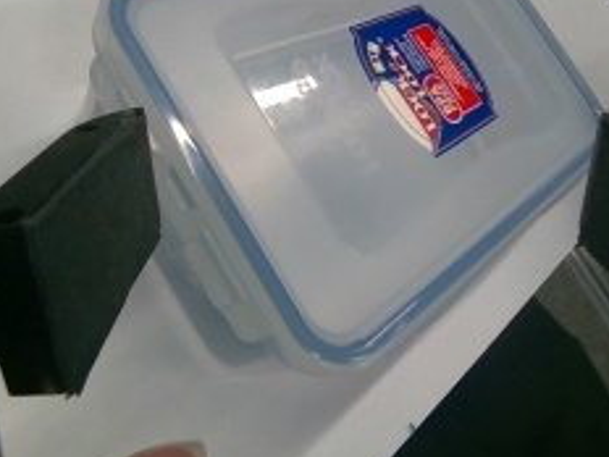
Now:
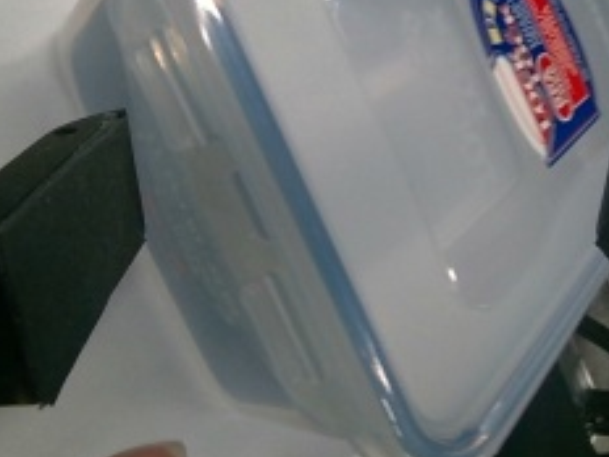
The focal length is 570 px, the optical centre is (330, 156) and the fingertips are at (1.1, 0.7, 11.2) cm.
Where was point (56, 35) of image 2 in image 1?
[77, 115]
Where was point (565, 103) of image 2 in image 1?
[454, 110]
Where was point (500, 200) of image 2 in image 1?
[386, 182]
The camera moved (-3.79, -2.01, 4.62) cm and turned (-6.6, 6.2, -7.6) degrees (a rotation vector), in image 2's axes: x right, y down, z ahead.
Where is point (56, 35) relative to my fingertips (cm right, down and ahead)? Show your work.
Same point in image 1: (77, 115)
Lens distortion: small
Without the rotation = (77, 115) rotated by (6.6, -6.2, 7.6) degrees = (6, 4)
Disparity in x = 6 − 56 = -50 px
Pixels from centre = 6 − 330 = -324 px
Depth = (focal length × move right − pixels from centre × move ahead) ÷ disparity = (570 × (-3.79) − (-324) × 4.62) ÷ (-50) = (-2160.3 − (-1496.88)) ÷ (-50) = -663.42 ÷ (-50) = 13.3 cm
Right of the camera = (x − centre x) × depth ÷ focal length = (56 − 330) × 13.3 ÷ 570 = -6.4 cm
Down from the camera = (y − centre y) × depth ÷ focal length = (35 − 156) × 13.3 ÷ 570 = -2.8 cm
Offset = (right, down, depth) − fingertips = (-6.4, -2.8, 13.3) − (1.1, 0.7, 11.2) = (-7.5, -3.5, 2.1) cm
Between the fingers? no
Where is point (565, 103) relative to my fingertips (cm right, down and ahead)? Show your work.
Same point in image 1: (454, 110)
Lens distortion: small
Without the rotation = (454, 110) rotated by (6.6, -6.2, 7.6) degrees = (401, 57)
Disparity in x = 401 − 565 = -164 px
Pixels from centre = 401 − 330 = 71 px
Depth = (focal length × move right − pixels from centre × move ahead) ÷ disparity = (570 × (-3.79) − 71 × 4.62) ÷ (-164) = (-2160.3 − 328.02) ÷ (-164) = -2488.32 ÷ (-164) = 15.2 cm
Right of the camera = (x − centre x) × depth ÷ focal length = (565 − 330) × 15.2 ÷ 570 = 6.3 cm
Down from the camera = (y − centre y) × depth ÷ focal length = (103 − 156) × 15.2 ÷ 570 = -1.4 cm
Offset = (right, down, depth) − fingertips = (6.3, -1.4, 15.2) − (1.1, 0.7, 11.2) = (5.2, -2.1, 4.0) cm
Between the fingers? no
